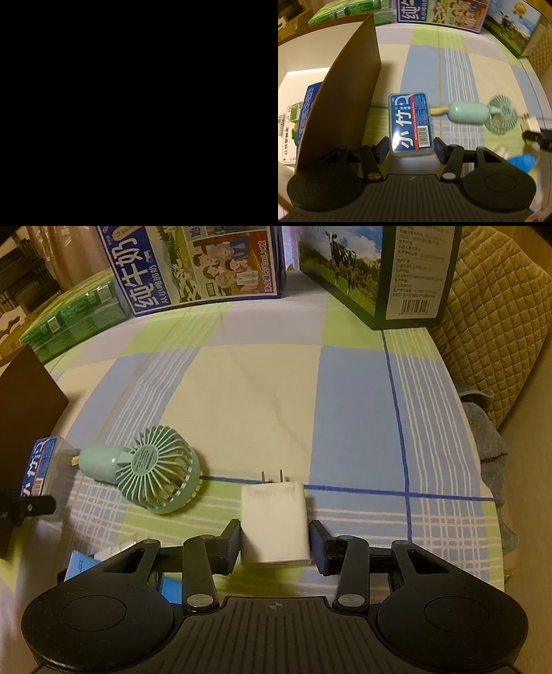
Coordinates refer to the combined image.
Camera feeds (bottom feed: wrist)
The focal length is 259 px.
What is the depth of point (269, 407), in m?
0.229
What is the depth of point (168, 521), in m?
0.184
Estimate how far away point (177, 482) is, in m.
0.175
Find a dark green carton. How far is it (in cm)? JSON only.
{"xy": [397, 271], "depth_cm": 20.7}
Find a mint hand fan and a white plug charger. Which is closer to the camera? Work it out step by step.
Mint hand fan: at (155, 471), depth ≈ 16.6 cm
White plug charger: at (272, 519), depth ≈ 13.7 cm
Compare the depths: 13.7 < 16.6
Answer: white plug charger
